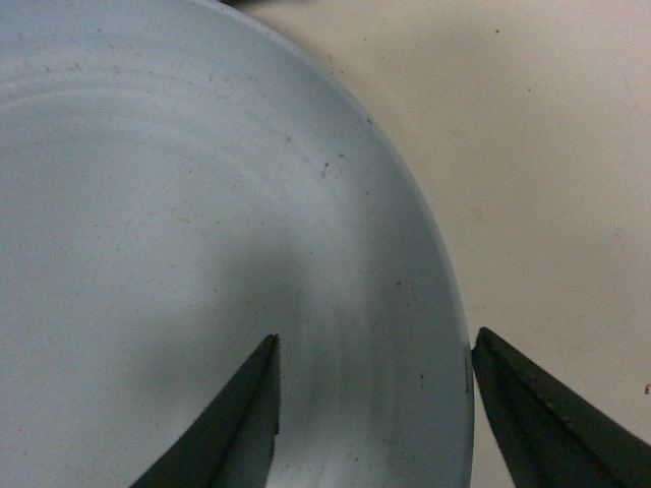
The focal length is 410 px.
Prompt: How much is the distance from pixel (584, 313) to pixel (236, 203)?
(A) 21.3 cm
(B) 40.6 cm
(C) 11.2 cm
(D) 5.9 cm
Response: (C) 11.2 cm

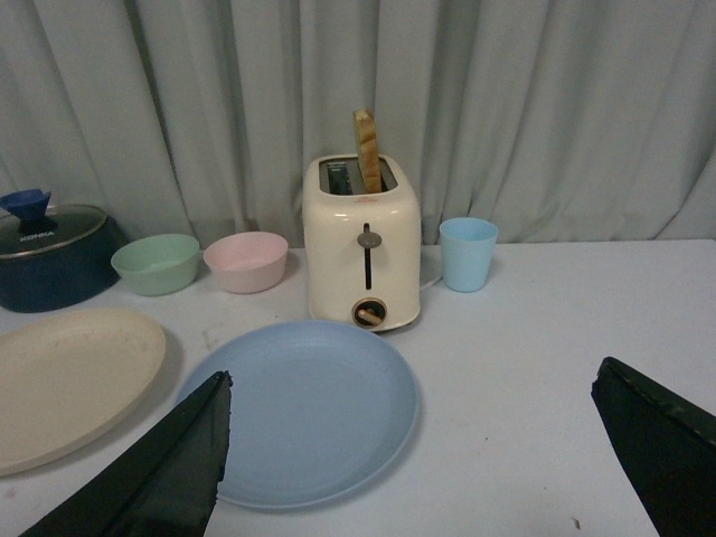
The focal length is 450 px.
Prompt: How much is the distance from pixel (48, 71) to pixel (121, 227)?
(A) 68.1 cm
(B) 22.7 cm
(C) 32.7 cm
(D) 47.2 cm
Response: (B) 22.7 cm

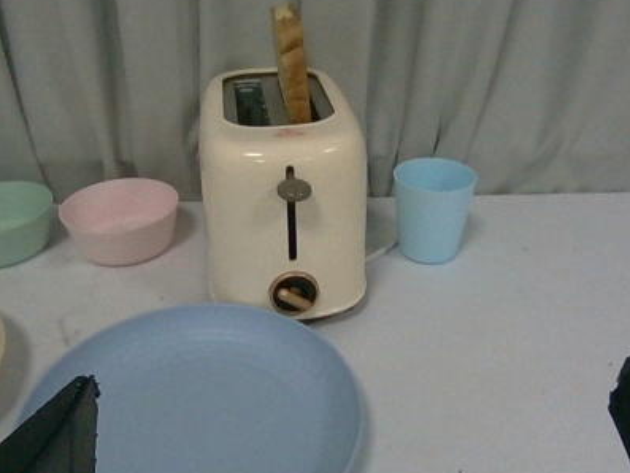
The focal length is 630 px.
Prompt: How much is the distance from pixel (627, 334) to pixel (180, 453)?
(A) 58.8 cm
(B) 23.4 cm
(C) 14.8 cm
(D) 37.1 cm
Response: (D) 37.1 cm

